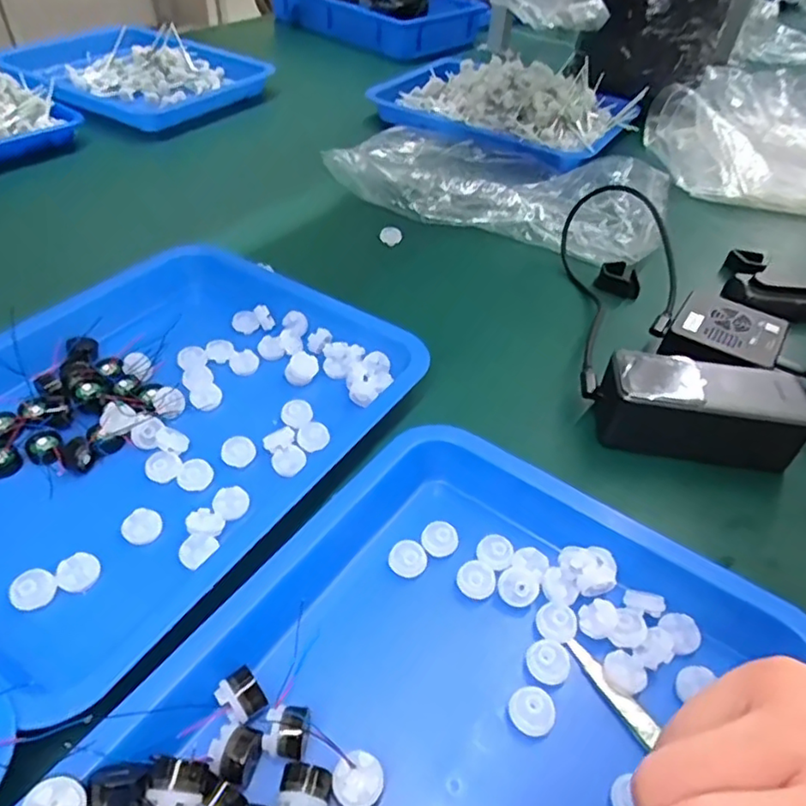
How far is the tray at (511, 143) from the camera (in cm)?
84.3
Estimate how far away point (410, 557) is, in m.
0.345
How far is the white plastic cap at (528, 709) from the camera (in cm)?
29.3
